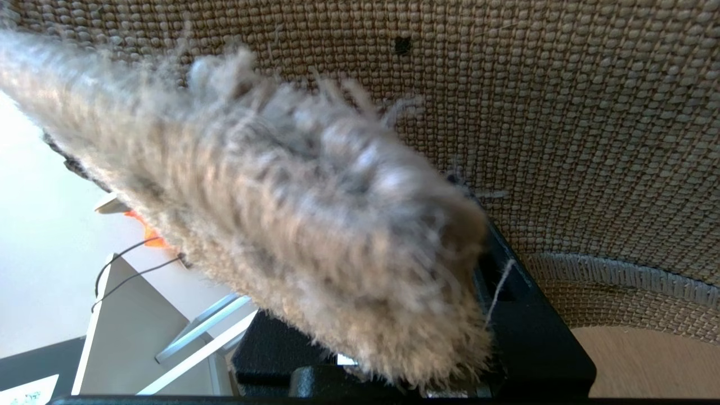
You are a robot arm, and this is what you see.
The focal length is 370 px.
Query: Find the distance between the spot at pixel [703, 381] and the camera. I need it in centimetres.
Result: 43.4
